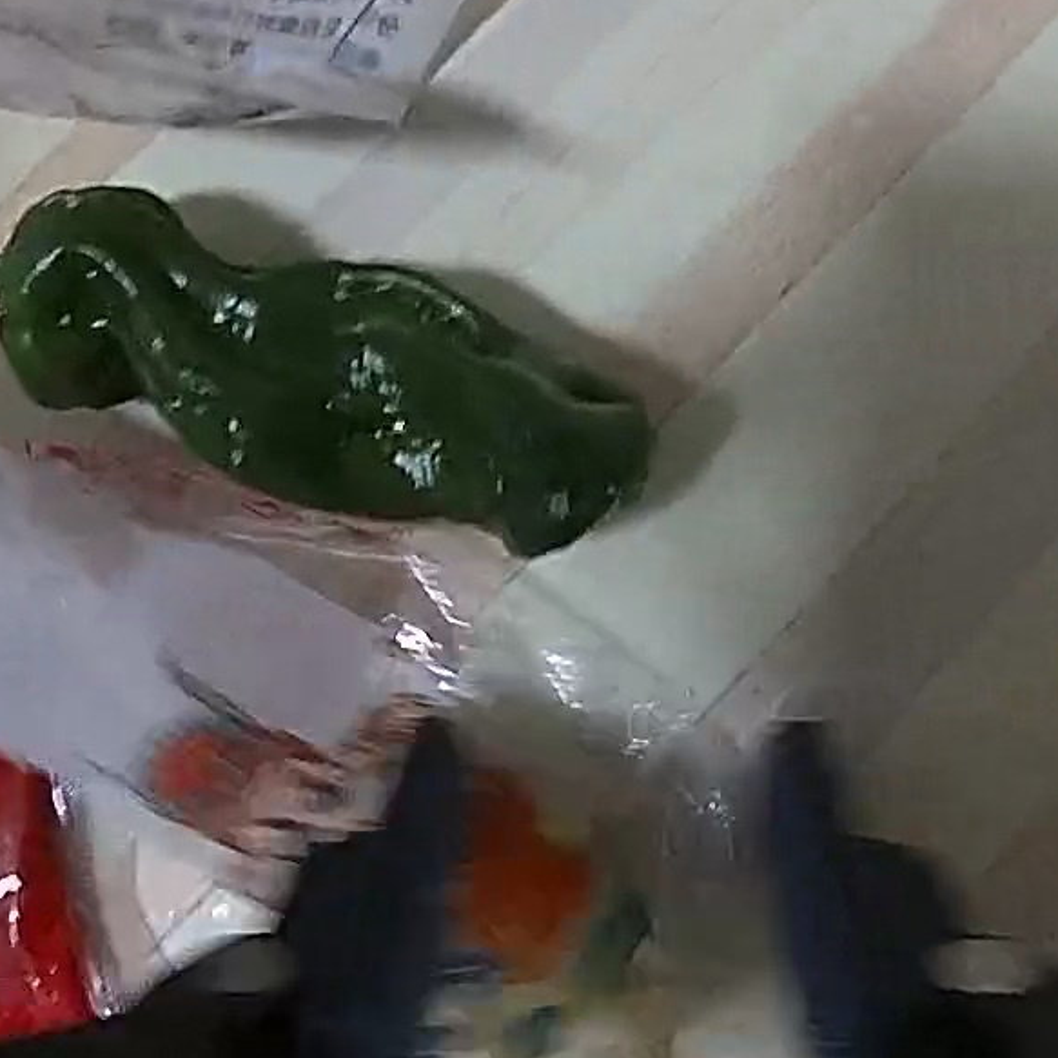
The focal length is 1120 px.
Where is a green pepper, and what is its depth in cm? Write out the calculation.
Pixel: (342, 385)
Edges: (251, 484), (316, 261)
Apparent size = sqrt((316 - 251)**2 + (484 - 261)**2) = 232 px
Actual size ~ 2.7 cm
Depth = focal length * actual size / apparent size = 1120 * 2.7 / 232 = 13.0 cm
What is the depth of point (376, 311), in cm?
12.4
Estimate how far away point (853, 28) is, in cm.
14.6
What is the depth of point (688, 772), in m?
0.130
